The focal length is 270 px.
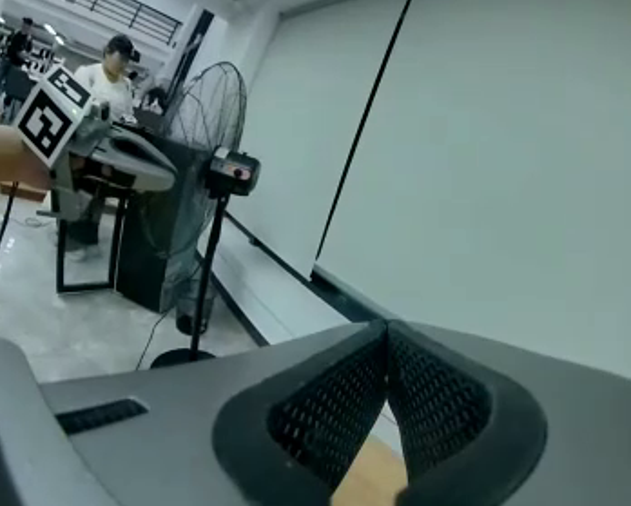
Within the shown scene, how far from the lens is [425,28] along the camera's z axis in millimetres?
1084

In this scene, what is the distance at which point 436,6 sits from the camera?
1.021 m

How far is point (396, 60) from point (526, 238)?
1.179m

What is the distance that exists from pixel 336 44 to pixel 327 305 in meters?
1.799

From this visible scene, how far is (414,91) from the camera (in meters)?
1.155

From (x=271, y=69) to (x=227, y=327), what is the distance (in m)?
2.173

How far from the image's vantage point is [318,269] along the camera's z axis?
1.652 m

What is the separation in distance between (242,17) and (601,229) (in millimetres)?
3906

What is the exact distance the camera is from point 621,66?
0.444 metres

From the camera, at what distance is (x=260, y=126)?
2242 mm

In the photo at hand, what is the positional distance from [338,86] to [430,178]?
0.959 meters

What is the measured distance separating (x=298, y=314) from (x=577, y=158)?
61.80 inches

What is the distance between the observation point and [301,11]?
1992 millimetres

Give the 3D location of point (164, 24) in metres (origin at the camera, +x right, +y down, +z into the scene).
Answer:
(-4.390, -5.492, 5.501)

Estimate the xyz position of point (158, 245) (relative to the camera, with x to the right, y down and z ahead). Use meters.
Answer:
(-0.925, -0.013, 1.615)

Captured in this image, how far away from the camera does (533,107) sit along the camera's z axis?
742 mm

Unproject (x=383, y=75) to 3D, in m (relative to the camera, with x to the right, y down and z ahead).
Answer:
(0.345, -1.001, 1.302)

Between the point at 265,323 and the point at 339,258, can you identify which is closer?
the point at 339,258

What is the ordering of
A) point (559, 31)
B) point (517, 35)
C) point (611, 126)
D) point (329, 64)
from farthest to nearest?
point (329, 64) > point (517, 35) > point (559, 31) > point (611, 126)

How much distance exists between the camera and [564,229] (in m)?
0.712

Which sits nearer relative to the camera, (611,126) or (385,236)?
(611,126)

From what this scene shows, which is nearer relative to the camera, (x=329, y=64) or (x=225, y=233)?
(x=329, y=64)

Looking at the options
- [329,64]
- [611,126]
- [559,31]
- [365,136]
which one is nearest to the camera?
[611,126]
